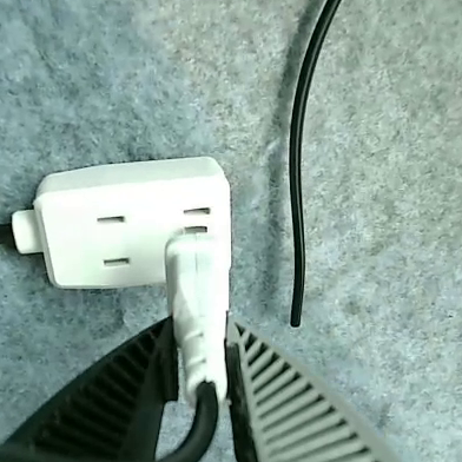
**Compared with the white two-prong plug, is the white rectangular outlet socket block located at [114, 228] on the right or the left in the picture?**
left

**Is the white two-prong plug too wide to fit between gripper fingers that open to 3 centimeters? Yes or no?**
no

